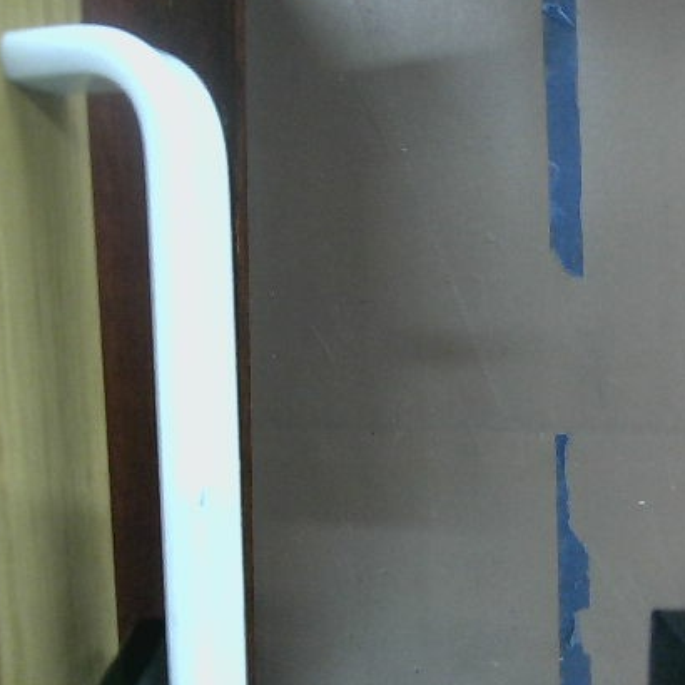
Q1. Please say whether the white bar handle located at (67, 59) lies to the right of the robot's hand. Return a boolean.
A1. false

